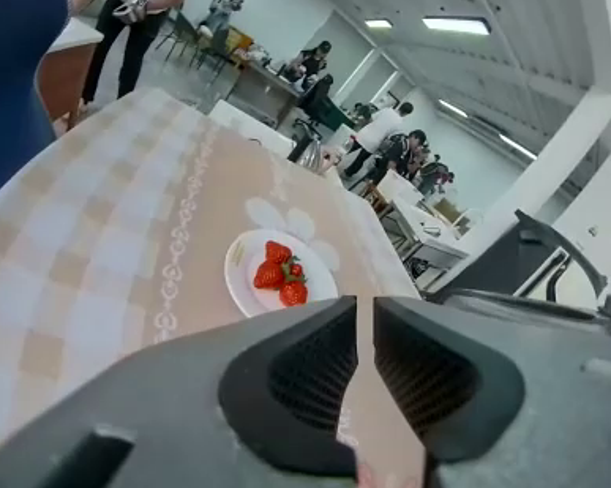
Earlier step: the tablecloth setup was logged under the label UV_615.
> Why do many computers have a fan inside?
The fan moves air through the computer to keep parts like the processor from overheating.
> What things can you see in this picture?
I can see a plate of strawberries on a cloth-covered table, a dark gripper in front, and people, tables and chairs in the background.
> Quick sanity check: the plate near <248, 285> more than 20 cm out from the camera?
yep
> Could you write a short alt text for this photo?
A gripper's view of red strawberries on a white plate, with people working in a bright room behind.
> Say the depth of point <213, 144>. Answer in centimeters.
41.9
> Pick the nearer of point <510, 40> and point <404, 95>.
point <510, 40>
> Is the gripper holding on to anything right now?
No, there is nothing held between its two dark fingers.
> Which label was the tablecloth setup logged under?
It was logged under the label UV_615.
